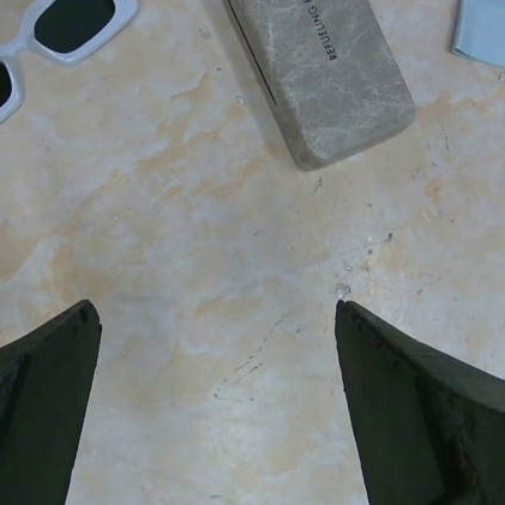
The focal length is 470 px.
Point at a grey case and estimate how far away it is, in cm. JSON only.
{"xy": [337, 96], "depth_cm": 25.0}
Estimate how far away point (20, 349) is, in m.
0.103
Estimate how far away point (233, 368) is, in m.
0.276
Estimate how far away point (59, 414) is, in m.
0.111
